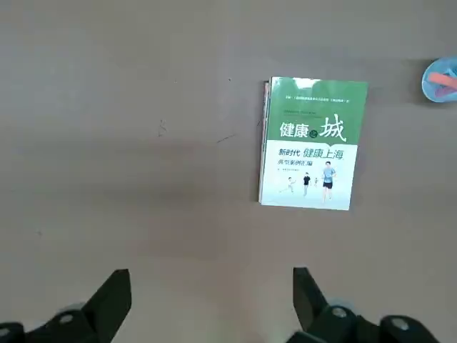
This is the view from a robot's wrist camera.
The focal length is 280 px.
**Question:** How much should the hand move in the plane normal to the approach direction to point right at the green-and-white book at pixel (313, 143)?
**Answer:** 16.3 centimetres to the right, 6.6 centimetres up

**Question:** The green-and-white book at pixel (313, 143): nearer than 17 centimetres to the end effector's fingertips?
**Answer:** No

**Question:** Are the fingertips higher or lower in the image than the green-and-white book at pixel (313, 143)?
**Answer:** Lower

